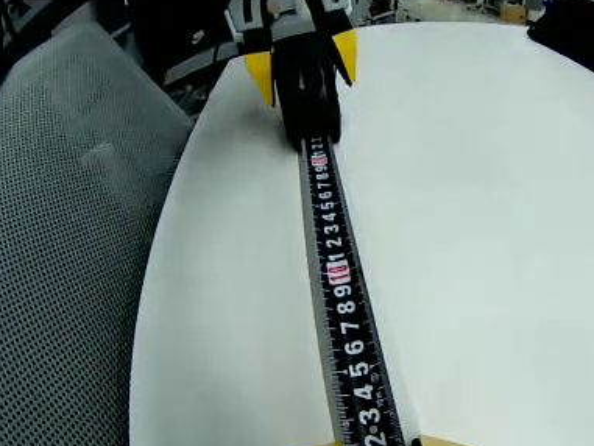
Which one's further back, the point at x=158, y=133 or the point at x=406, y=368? The point at x=158, y=133
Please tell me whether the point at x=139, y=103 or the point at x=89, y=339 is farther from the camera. The point at x=139, y=103
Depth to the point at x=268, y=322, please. 16 centimeters
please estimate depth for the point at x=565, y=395 10 centimeters
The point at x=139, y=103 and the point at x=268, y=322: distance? 29 centimeters
